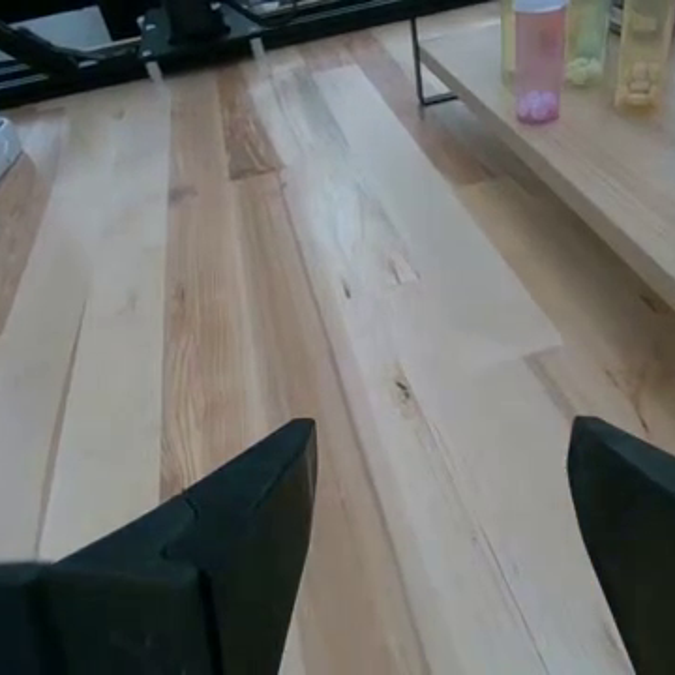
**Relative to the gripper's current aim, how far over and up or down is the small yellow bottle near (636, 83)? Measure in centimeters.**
11.5 centimetres right and 7.1 centimetres up, roughly.

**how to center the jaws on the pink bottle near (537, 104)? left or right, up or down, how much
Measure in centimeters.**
About 6.6 centimetres right and 6.1 centimetres up.

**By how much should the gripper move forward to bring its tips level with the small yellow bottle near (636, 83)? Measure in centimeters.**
24.1 centimetres more.

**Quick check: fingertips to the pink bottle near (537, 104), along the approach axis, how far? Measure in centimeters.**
I'd say 24.5 centimetres.

